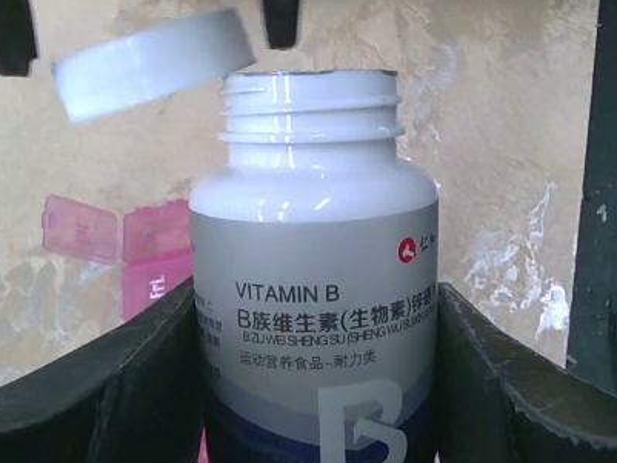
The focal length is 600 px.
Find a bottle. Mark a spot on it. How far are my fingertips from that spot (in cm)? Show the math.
Where the fingertips would meet: pixel (322, 294), depth: about 14.8 cm
Bottle: pixel (317, 225), depth: about 10.1 cm
Forward = object depth - fingertip depth = 10.1 - 14.8 = -4.7 cm
Right of the fingertips: about 0.2 cm
Down from the fingertips: about -1.9 cm
Distance = sqrt(forward^2 + right^2 + down^2) = sqrt((-4.7)^2 + 0.2^2 + (-1.9)^2) = 5.1 cm
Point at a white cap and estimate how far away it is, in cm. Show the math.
Position in the image: (128, 71)
Opposite edges: (61, 93), (245, 33)
Size in the image = sqrt((245 - 61)^2 + (93 - 33)^2) = 194 px
Actual size: about 3.6 cm
Depth = focal length * actual size / size in the image = 600 * 3.6 / 194 = 11.1 cm
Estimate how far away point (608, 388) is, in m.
0.256
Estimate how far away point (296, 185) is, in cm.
10.5
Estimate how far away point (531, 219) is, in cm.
28.9
